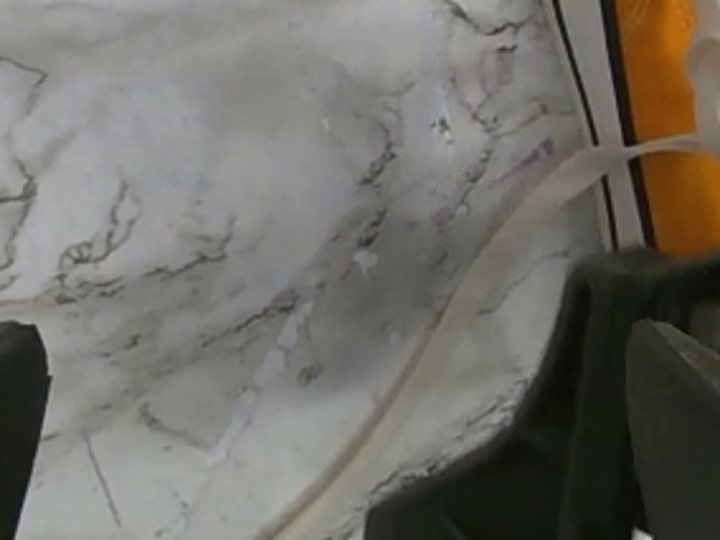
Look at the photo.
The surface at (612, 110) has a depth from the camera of 32.7cm.
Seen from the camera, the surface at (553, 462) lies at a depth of 22.1cm.
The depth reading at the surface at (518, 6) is 32.9cm.
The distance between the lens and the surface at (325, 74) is 30.6cm.
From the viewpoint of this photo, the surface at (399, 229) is 33.1cm away.
